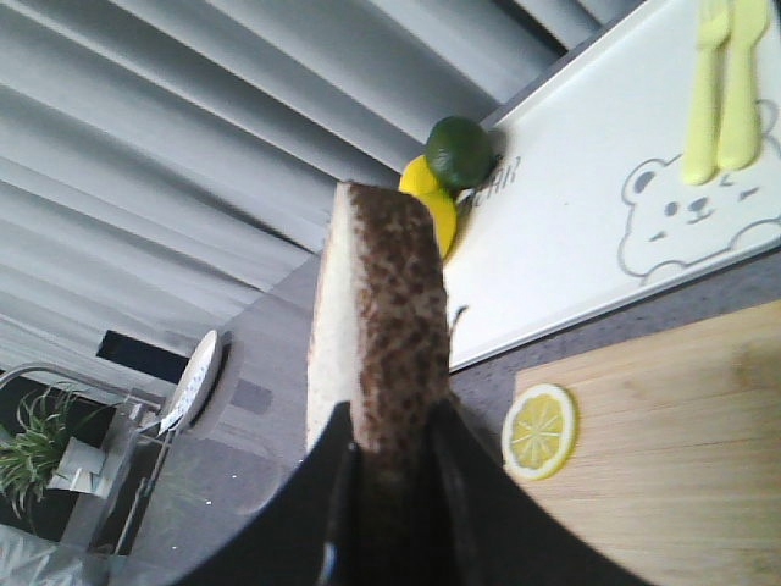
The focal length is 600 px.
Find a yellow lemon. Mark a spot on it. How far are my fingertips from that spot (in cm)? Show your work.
Where the fingertips would meet: at (402, 443), depth ≈ 11.7 cm
Yellow lemon: at (541, 421), depth ≈ 36.5 cm
Ahead = object depth - fingertip depth = 36.5 - 11.7 = 24.8 cm
Right of the fingertips ≈ 9.0 cm
Down from the fingertips ≈ 5.4 cm
Distance = √(ahead² + right² + down²) = √(24.8² + 9.0² + 5.4²) = 26.9 cm
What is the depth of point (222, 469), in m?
0.920
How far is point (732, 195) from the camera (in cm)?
34.5
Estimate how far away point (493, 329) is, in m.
0.483
